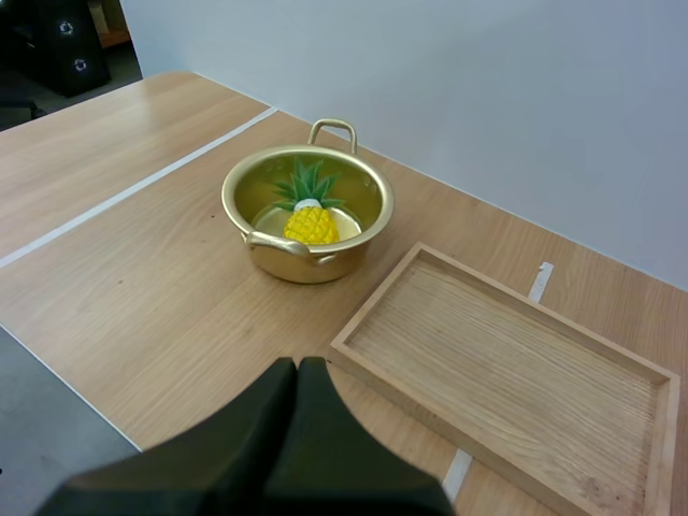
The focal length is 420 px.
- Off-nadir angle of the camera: 44°
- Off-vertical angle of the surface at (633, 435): 90°
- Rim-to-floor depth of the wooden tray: 1.5 centimeters
